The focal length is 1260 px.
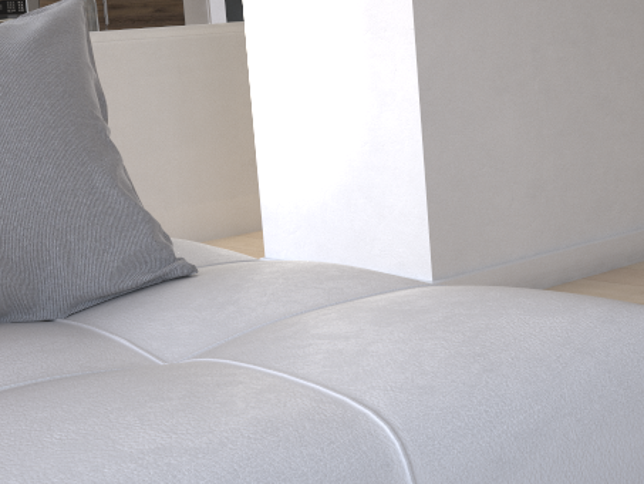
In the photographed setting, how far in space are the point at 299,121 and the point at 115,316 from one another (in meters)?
2.10

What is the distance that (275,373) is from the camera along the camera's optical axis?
130 centimetres

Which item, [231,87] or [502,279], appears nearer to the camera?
[502,279]

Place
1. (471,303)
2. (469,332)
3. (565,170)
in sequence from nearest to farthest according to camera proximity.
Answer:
1. (469,332)
2. (471,303)
3. (565,170)

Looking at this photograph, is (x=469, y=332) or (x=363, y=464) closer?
(x=363, y=464)

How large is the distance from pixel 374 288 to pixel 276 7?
6.97ft

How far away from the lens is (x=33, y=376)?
1386 mm

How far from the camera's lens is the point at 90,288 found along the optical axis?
1686 mm

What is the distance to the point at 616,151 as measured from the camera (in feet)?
12.4

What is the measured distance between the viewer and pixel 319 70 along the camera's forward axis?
3.57m

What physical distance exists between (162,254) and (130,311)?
0.46 ft

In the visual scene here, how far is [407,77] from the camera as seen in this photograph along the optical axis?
3.29 meters

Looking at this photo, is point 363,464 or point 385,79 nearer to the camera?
point 363,464

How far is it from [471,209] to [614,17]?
0.82 meters

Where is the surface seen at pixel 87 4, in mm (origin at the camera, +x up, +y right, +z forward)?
(999, -990, 5285)

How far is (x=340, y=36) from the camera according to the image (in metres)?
3.47

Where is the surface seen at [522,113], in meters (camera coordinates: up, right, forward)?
(0.36, 0.56, 3.52)

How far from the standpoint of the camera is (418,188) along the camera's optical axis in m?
3.33

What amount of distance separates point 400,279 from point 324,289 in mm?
128

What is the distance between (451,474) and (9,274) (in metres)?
0.70

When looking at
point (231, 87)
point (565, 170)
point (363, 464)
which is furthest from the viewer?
point (231, 87)

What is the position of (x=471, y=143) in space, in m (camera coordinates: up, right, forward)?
(0.27, 0.40, 3.40)

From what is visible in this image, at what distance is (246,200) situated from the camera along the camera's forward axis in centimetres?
510
